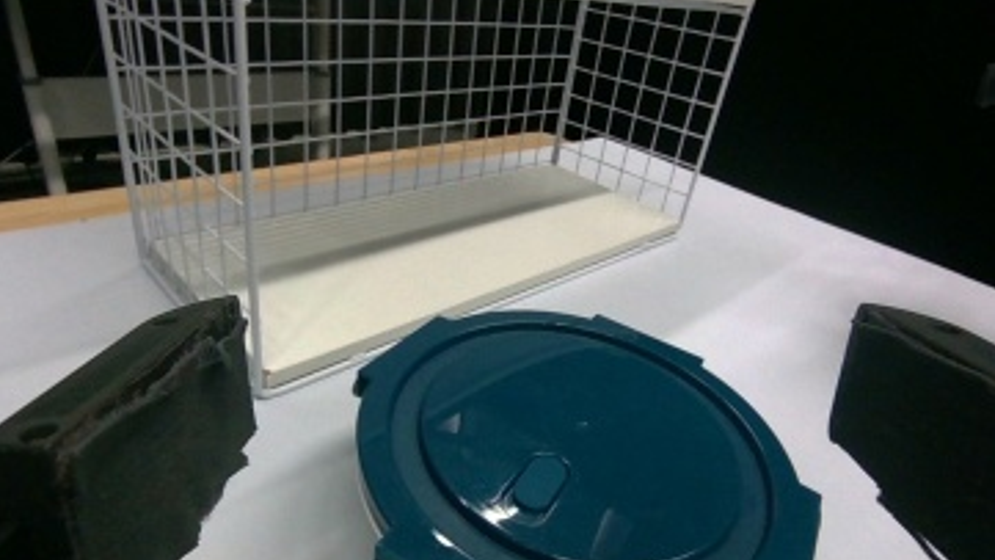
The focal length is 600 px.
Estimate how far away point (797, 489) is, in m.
0.192
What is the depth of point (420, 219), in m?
0.458
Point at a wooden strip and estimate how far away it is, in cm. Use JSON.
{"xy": [39, 211], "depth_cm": 41.8}
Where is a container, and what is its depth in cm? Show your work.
Pixel: (574, 473)
Endpoints: (359, 470), (792, 470)
Size in the image = 792 - 359 = 433 px
Actual size: about 14.1 cm
Distance = focal length * actual size / size in the image = 600 * 14.1 / 433 = 19.5 cm
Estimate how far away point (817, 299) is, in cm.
47.1
